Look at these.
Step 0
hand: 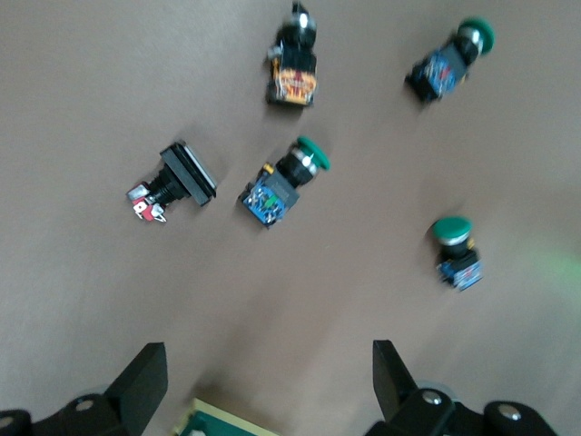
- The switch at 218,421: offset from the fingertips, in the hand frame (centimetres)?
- Left: 6 centimetres, down: 15 centimetres, forward: 15 centimetres.
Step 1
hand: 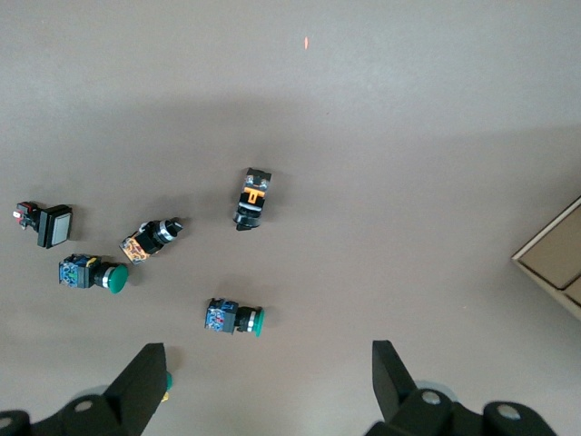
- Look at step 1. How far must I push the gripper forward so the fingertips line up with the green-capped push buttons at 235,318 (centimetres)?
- 31 centimetres.
